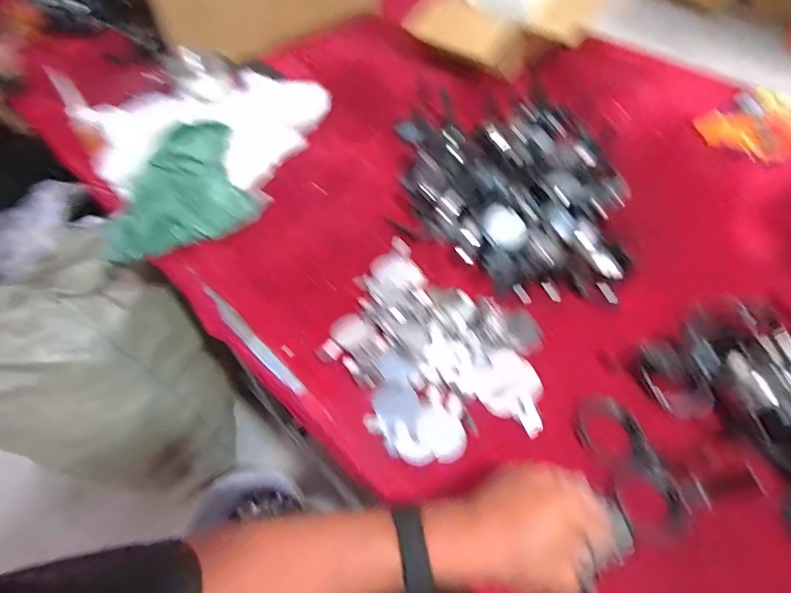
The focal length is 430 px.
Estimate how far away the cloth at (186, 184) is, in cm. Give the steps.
Edges: (111, 262), (253, 193)
Physical size ≈ 26.7 cm
Size in pixels = sqrt((253 - 111)^2 + (262 - 193)^2) = 158 px
Distance = focal length * physical size / size in pixels = 430 * 26.7 / 158 = 72.7 cm
